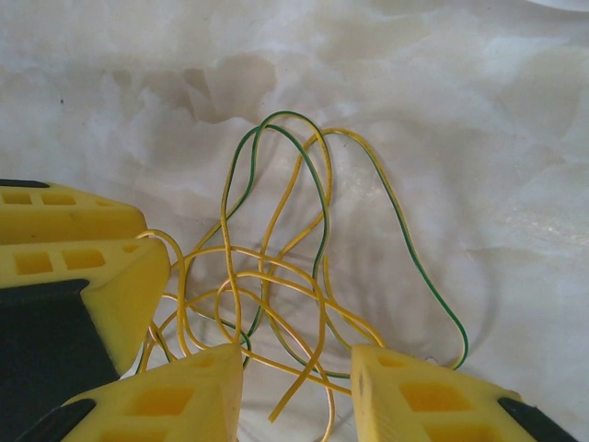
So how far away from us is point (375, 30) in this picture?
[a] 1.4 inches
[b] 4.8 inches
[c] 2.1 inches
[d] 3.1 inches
[b]
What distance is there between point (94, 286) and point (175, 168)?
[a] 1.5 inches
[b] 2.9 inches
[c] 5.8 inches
[b]
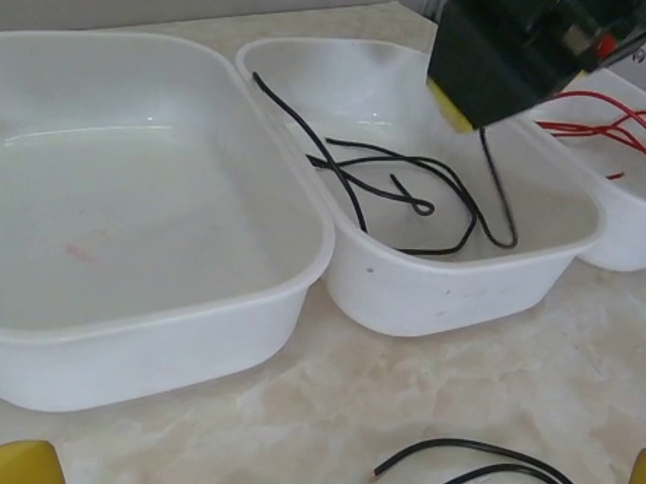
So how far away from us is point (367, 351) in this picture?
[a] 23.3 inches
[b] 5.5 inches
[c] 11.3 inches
[c]
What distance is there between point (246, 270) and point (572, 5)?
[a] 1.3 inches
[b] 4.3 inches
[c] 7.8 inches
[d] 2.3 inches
[c]
